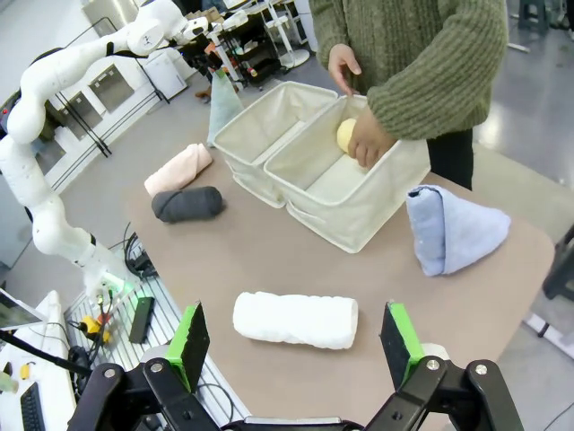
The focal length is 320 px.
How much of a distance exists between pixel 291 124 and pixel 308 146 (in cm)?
25.0

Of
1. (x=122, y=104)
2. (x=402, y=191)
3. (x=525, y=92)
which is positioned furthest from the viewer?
(x=122, y=104)

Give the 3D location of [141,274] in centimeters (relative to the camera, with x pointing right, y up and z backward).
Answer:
(-48.9, -17.0, -100.4)

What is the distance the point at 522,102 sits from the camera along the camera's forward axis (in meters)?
1.800

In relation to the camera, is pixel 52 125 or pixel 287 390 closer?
pixel 287 390

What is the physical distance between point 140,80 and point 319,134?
13.411 feet

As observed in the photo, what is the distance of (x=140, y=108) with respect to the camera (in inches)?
156.18

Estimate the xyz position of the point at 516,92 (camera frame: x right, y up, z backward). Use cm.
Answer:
(171.8, 97.9, -187.5)

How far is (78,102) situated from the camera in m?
3.372

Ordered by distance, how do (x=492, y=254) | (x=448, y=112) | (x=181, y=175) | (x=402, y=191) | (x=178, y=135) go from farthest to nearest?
(x=178, y=135), (x=181, y=175), (x=402, y=191), (x=492, y=254), (x=448, y=112)

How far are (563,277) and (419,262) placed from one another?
37.74 inches

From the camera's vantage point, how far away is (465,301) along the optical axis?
0.478 metres

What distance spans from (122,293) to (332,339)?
0.806 meters

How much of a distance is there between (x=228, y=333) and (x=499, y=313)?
500 millimetres

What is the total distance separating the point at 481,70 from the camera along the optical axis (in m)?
0.404

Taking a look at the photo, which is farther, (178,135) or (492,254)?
(178,135)

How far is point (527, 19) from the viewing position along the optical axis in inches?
91.26

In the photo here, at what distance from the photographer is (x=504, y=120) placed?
1.769 m

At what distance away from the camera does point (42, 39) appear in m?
2.690

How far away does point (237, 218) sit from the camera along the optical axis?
0.789m

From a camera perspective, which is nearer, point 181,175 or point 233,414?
point 233,414

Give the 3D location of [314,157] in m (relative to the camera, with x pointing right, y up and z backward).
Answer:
(0.061, 0.149, -0.727)

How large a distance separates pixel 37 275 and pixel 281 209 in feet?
11.045
